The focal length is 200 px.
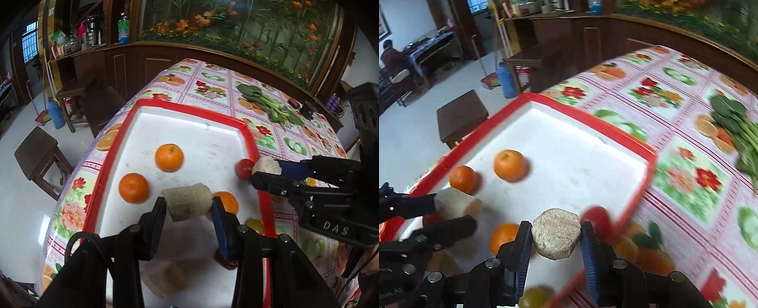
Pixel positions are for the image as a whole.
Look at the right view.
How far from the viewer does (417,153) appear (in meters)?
1.494

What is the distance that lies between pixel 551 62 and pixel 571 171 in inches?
48.28

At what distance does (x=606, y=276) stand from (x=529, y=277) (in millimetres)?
109

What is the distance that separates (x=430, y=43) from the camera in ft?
7.415

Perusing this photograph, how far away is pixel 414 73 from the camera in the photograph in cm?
238.4

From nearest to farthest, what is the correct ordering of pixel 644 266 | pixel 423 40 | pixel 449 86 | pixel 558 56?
pixel 644 266, pixel 558 56, pixel 449 86, pixel 423 40

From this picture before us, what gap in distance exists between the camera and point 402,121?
202.8 cm

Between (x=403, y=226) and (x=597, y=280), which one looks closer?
(x=597, y=280)

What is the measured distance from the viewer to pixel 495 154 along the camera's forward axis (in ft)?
0.792

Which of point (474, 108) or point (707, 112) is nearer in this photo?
point (707, 112)

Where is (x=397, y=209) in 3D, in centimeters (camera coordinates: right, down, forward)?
(-14.1, 4.2, 11.0)

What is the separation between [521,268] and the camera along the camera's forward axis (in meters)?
0.075

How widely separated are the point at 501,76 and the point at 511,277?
1.844 meters

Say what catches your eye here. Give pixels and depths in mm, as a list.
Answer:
- tomato (598,219): 153 mm

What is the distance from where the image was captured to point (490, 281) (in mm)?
60

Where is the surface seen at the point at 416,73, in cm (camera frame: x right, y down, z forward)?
(-256.6, -151.7, 239.8)

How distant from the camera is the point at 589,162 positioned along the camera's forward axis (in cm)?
22.3

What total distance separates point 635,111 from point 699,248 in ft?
0.688
